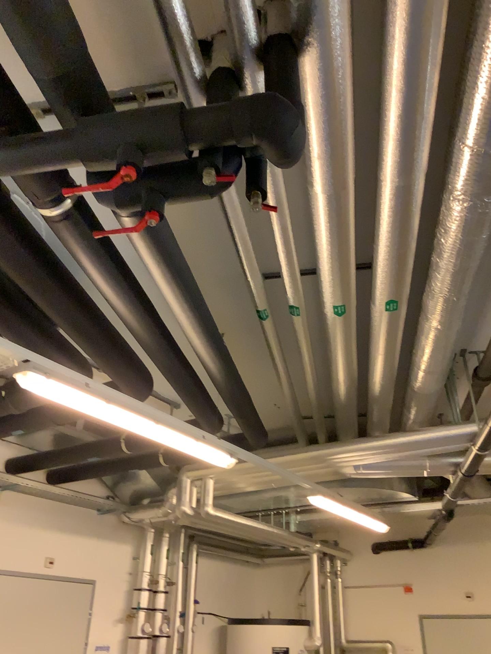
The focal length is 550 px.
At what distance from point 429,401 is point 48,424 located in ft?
8.76

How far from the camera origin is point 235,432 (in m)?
3.60

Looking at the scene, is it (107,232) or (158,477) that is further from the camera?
(158,477)

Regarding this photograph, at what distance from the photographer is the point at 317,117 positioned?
5.92ft

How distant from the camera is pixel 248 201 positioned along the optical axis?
197 centimetres

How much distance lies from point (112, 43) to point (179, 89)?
27 cm

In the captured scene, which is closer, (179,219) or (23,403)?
(179,219)

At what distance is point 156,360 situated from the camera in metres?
2.65

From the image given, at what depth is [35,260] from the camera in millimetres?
2131

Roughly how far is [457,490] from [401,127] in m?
3.66

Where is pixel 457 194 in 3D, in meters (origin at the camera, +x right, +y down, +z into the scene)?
(0.83, -0.49, 2.12)

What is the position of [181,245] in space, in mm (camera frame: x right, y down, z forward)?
(-312, -373, 2709)

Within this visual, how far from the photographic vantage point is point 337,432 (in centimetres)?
468

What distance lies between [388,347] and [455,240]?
1.20 m

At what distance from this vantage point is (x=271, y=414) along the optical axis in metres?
4.30

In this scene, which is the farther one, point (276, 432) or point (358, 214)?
point (276, 432)

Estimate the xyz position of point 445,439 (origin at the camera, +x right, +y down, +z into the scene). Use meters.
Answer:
(1.46, 0.87, 3.96)

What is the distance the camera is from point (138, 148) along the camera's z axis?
138 cm

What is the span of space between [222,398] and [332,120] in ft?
5.85

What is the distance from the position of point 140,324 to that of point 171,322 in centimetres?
15

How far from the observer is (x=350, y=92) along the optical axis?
1.78m

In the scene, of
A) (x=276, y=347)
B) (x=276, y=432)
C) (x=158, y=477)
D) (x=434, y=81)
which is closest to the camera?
(x=434, y=81)

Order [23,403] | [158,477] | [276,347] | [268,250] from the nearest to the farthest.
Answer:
[268,250]
[23,403]
[276,347]
[158,477]
